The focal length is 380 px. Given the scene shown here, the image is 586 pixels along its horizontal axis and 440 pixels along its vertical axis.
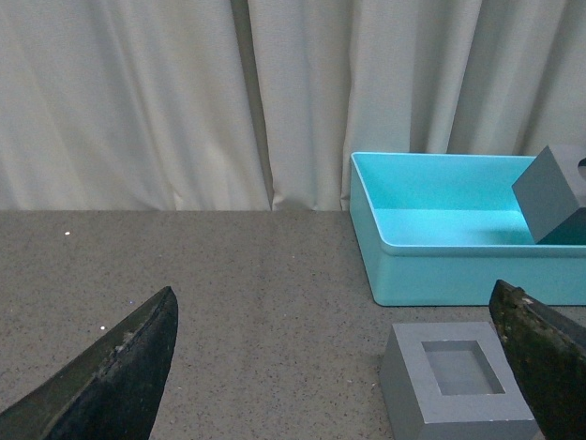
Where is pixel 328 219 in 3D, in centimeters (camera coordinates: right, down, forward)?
(5.9, -0.1, 62.0)

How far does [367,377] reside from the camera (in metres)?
0.374

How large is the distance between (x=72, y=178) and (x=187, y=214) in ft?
0.608

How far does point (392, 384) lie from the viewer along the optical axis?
32.8 centimetres

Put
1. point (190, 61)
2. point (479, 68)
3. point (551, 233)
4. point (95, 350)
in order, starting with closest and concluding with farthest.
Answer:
point (95, 350) < point (551, 233) < point (190, 61) < point (479, 68)

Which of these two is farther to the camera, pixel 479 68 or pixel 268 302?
pixel 479 68

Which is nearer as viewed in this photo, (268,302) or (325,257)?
(268,302)

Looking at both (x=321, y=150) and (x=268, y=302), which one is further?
(x=321, y=150)

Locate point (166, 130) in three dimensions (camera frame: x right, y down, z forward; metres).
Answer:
(-0.187, -0.131, 0.554)

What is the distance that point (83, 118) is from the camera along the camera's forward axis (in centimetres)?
53.4

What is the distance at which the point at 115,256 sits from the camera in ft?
1.719

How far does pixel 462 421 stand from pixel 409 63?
1.431 ft

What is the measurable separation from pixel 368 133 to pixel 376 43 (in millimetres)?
127

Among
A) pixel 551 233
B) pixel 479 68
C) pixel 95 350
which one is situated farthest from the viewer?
pixel 479 68

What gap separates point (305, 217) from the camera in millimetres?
624

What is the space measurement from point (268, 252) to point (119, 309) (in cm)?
20.7

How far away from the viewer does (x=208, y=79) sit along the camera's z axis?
516 mm

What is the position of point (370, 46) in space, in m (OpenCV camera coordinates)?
(0.102, -0.227, 0.491)

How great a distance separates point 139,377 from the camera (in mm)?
77

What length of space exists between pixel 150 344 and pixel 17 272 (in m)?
0.530

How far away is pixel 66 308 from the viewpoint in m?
0.441

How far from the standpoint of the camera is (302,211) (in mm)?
636

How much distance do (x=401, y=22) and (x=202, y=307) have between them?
0.435 meters
